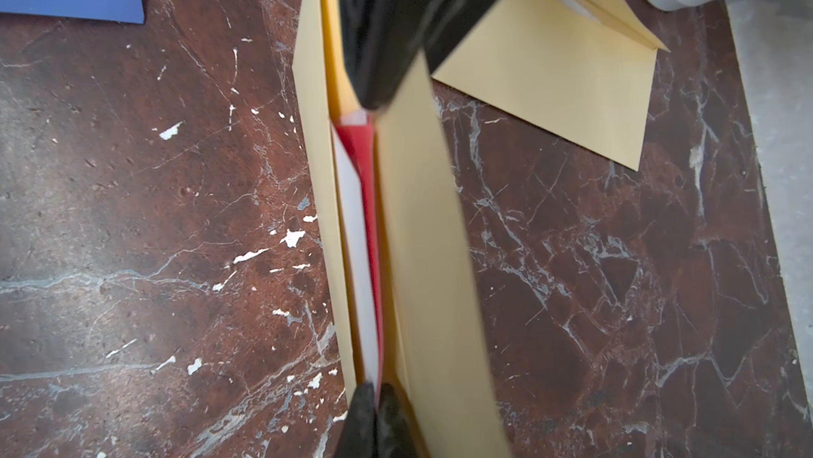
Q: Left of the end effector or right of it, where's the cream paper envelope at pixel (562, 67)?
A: right
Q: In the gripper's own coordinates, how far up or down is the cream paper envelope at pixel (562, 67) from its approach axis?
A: up 7.0 centimeters
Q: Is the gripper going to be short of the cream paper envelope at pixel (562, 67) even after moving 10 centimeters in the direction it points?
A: yes
